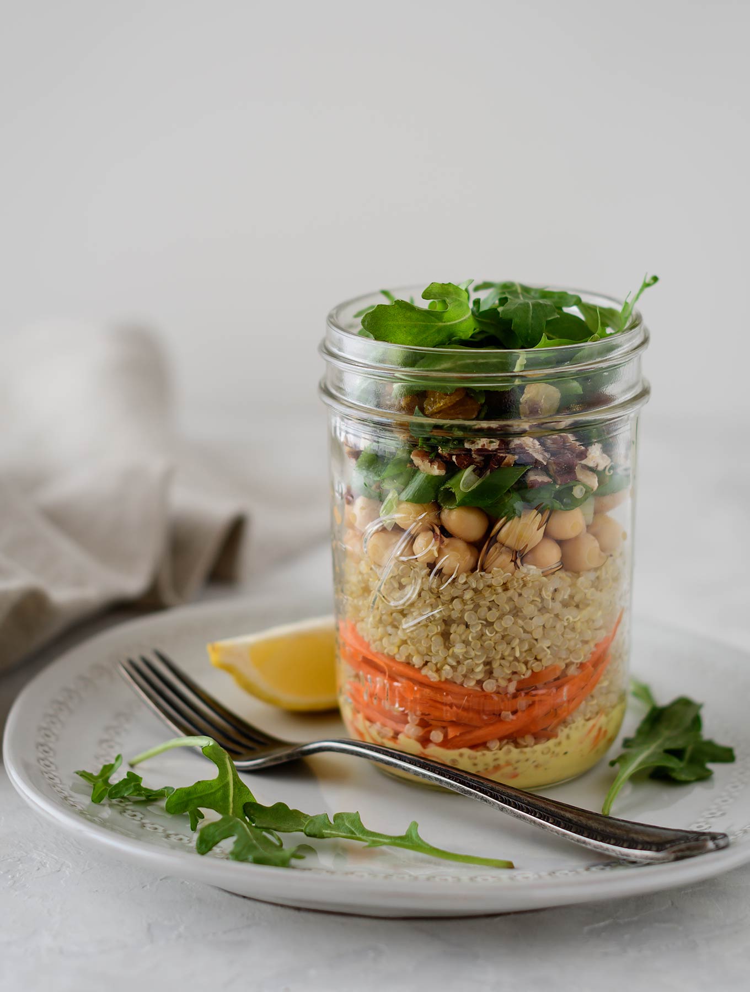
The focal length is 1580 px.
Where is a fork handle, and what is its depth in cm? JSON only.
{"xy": [539, 807], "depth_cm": 39.2}
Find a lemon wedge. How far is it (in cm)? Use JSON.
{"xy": [284, 664], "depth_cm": 48.2}
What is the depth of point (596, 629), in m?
0.421
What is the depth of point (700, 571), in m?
0.624
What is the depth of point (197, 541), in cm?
62.5
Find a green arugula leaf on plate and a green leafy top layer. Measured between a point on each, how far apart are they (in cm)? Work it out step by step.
Green arugula leaf on plate: pixel (251, 814), depth ≈ 40.3 cm
Green leafy top layer: pixel (497, 317), depth ≈ 40.9 cm
Gap in the image plane ≈ 14.3 cm
Depth gap = 40.9 - 40.3 = 0.6 cm
Distance = sqrt(gap in the image plane^2 + depth gap^2) = sqrt(14.3^2 + 0.6^2) = 14.3 cm
